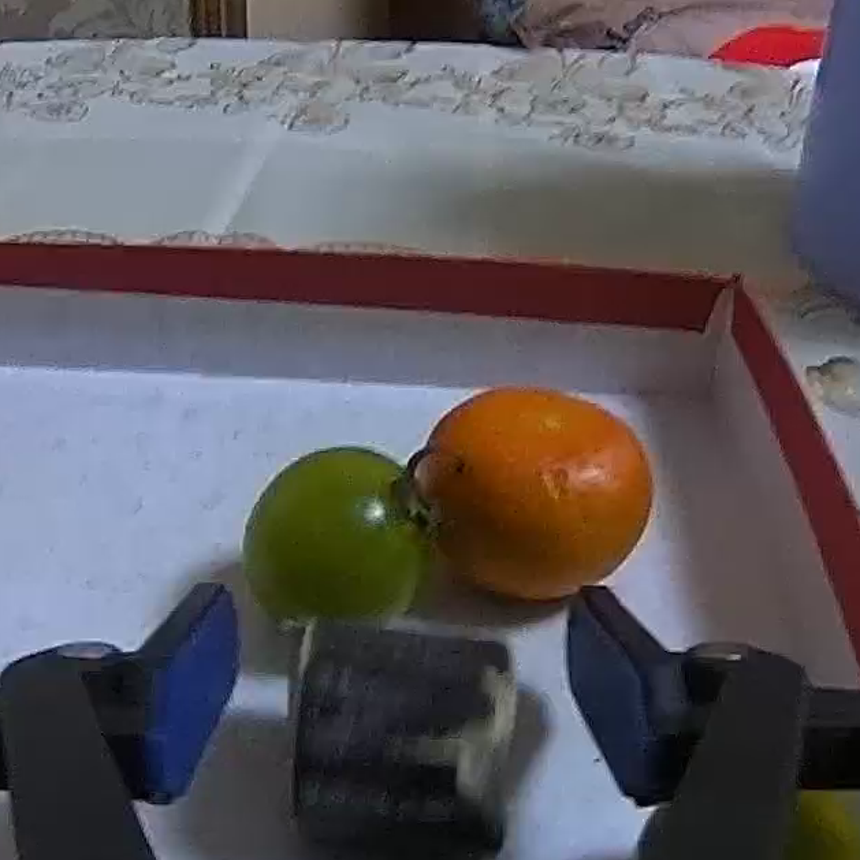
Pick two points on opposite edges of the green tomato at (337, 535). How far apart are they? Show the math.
Real size ≈ 3.2 cm
Edges: (242, 546), (423, 526)
Size in the image = √((423 − 242)² + (546 − 526)²) = 182 px
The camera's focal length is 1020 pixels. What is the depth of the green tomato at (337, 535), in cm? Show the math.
Depth = focal length × real size / size in the image = 1020 × 3.2 / 182 = 17.9 cm
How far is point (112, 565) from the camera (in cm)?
19.9
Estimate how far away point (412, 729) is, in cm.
12.1
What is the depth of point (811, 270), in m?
0.321
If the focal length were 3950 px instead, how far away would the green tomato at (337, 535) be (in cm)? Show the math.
Depth = focal length × real size / size in the image = 3950 × 3.2 / 182 = 69.5 cm
